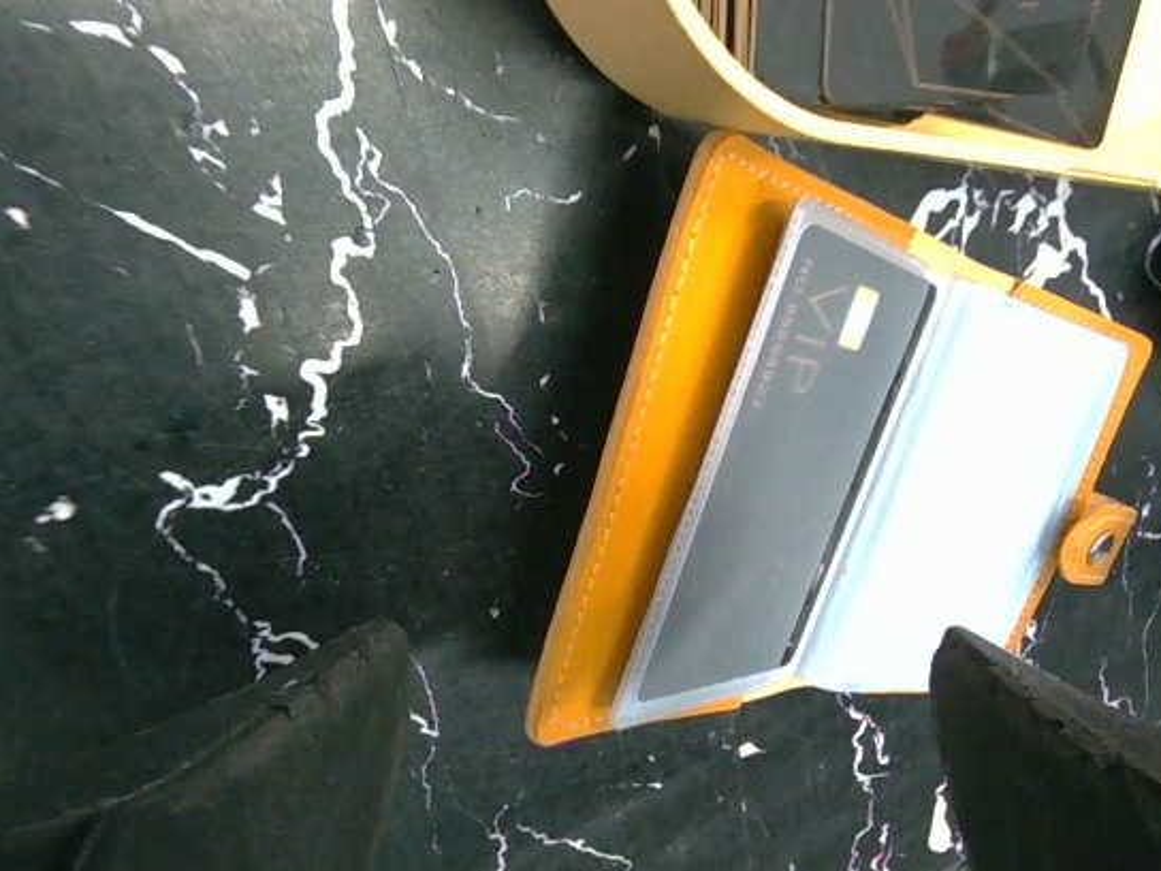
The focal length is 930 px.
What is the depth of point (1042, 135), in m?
0.194
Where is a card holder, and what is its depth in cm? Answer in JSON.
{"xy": [745, 186], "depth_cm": 13.5}
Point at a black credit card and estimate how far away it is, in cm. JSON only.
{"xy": [820, 372], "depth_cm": 16.2}
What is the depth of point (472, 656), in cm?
17.3
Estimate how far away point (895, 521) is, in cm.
20.2
